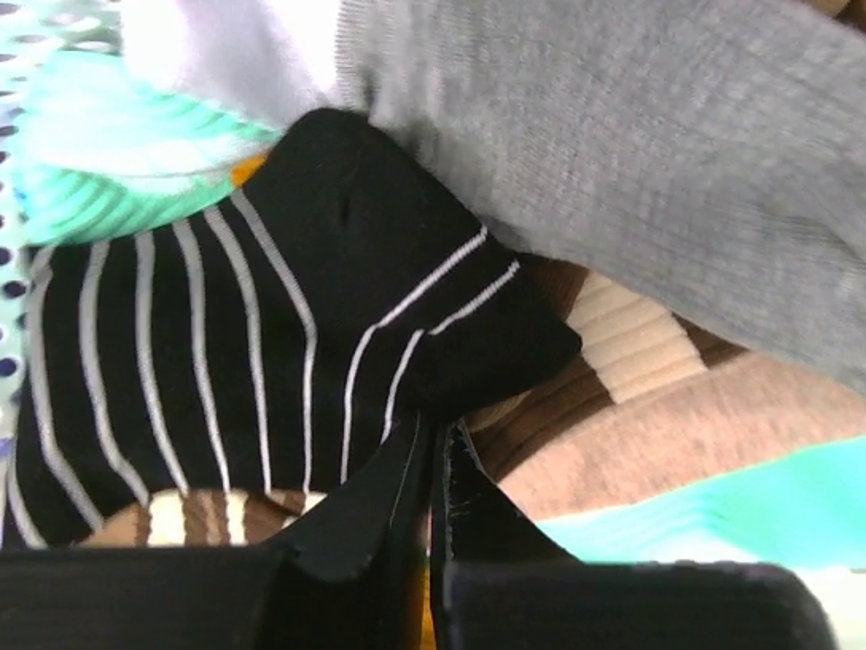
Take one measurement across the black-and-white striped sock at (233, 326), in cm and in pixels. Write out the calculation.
Physical size ≈ 7.6 cm
Edge pixels: (180, 220), (315, 489)
Size in pixels = √((315 − 180)² + (489 − 220)²) = 301 px
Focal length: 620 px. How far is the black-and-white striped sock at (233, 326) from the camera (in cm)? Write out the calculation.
Depth = focal length × physical size ÷ size in pixels = 620 × 7.6 ÷ 301 = 15.7 cm
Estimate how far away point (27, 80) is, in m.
0.141
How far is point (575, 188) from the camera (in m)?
0.109
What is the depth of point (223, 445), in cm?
15.3
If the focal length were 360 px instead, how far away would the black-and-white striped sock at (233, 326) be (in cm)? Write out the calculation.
Depth = focal length × physical size ÷ size in pixels = 360 × 7.6 ÷ 301 = 9.1 cm
